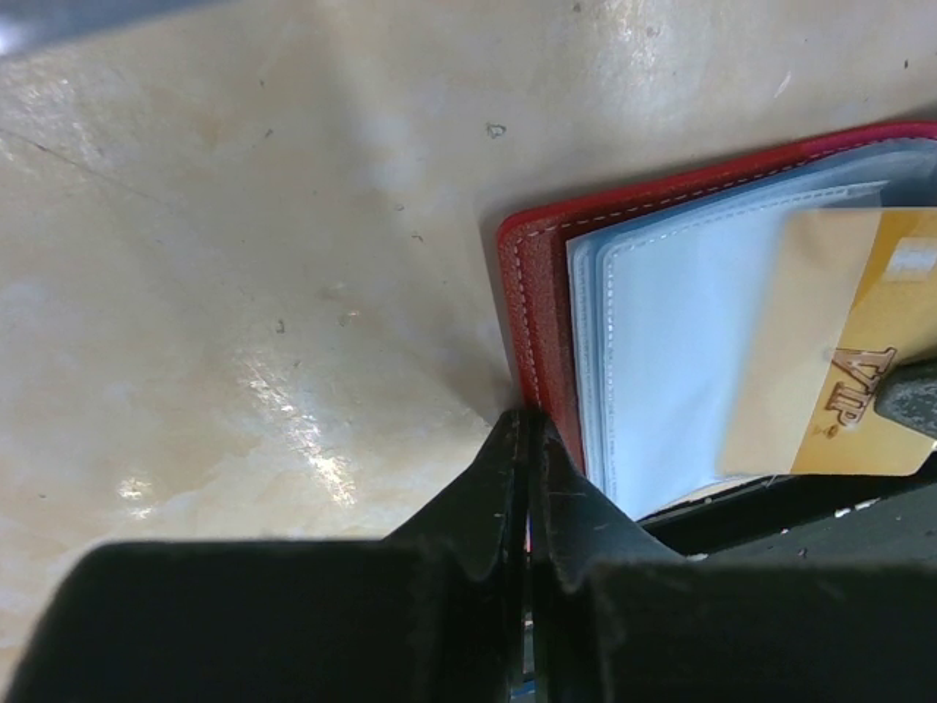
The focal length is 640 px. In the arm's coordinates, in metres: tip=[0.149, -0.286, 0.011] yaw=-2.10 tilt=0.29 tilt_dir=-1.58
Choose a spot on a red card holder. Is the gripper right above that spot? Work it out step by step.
Red card holder: at (535, 233)
Spot straight below the gripper: (524, 428)
Error right in the picture ≈ 0.002 m
Error up in the picture ≈ 0.054 m
Picture right, in the arm's axes = (cos(yaw), sin(yaw)) = (cos(-2.10), sin(-2.10)) = (-0.505, -0.863)
Picture up, in the arm's axes = (-sin(yaw), cos(yaw)) = (0.863, -0.505)
Move = error right × picture right + error up × picture up = 0.002 × (-0.505, -0.863) + 0.054 × (0.863, -0.505) = (0.046, -0.029) m
New position = tip + move = (0.149, -0.286) + (0.046, -0.029) = (0.195, -0.315) m
Distance to move = √(0.046² + (-0.029)²) = 0.054 m
Lined up (within 0.02 m)? 0.054 ≥ 0.02, so no
